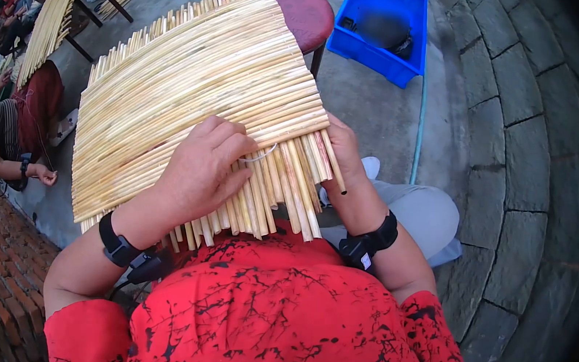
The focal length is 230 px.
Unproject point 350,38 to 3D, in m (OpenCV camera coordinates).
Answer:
(0.248, -0.545, 0.717)

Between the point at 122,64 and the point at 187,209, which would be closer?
the point at 187,209

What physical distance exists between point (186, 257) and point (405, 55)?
110.9 cm

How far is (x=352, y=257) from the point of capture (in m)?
0.262

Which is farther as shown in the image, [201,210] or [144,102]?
[144,102]

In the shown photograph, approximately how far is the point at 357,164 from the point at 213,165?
17.9 cm

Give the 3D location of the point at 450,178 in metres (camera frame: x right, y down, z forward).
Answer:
(0.734, -0.009, 0.824)

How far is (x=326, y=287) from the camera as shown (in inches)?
8.41

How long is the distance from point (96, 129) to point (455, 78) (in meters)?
1.435

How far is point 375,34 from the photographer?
828 millimetres

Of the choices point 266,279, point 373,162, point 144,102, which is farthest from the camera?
point 373,162

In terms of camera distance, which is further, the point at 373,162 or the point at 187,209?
the point at 373,162

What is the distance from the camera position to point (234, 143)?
21.0 cm

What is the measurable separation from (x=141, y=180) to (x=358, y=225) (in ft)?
1.048

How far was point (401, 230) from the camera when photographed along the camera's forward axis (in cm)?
29.4

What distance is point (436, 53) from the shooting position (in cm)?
92.2

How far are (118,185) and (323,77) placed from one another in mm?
831

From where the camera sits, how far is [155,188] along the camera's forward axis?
0.199m

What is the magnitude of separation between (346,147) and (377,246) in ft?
0.463

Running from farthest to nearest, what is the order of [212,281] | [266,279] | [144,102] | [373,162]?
[373,162] > [144,102] > [266,279] > [212,281]

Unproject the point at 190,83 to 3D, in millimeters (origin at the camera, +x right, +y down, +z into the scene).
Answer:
(-150, -152, 299)

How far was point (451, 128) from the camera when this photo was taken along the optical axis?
873mm

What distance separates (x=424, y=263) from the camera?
285mm
